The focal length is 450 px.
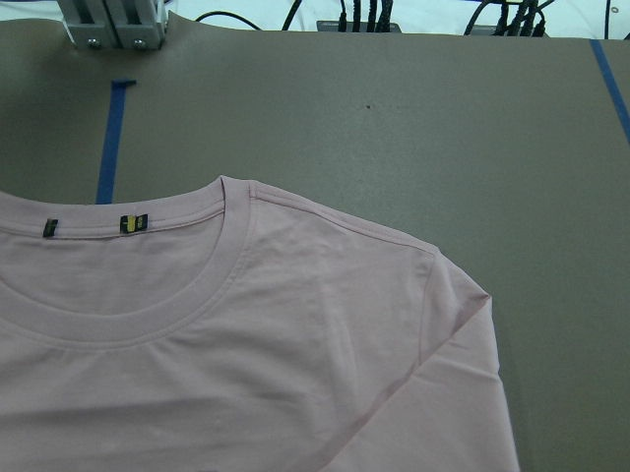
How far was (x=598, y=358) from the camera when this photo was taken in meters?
0.289

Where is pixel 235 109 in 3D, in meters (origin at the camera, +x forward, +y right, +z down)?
(0.338, -0.060, -0.093)

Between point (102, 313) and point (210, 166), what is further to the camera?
point (210, 166)

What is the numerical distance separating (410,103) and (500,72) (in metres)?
0.090

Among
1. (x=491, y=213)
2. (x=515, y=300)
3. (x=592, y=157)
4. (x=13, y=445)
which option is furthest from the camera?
(x=592, y=157)

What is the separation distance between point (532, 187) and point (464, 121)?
7.2 centimetres

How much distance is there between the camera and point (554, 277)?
0.309 m

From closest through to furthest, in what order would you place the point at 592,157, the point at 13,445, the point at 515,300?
the point at 13,445 → the point at 515,300 → the point at 592,157

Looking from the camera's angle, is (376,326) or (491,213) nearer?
(376,326)

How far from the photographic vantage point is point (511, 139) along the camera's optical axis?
0.354 metres

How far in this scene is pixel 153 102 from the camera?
333 millimetres

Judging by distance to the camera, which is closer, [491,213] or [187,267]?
[187,267]

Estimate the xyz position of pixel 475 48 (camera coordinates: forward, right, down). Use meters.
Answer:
(0.390, 0.137, -0.160)

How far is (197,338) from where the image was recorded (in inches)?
10.57

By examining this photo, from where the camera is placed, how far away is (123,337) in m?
0.264

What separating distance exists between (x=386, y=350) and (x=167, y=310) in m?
0.134

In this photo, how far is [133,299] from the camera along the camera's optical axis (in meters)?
0.274

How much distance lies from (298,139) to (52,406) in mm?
227

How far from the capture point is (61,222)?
0.947 ft

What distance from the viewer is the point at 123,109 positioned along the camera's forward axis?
0.328 m

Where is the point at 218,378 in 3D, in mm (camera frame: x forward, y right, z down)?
(261, -56, 82)

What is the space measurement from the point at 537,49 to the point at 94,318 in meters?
0.408

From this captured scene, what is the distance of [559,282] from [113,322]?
0.287 m
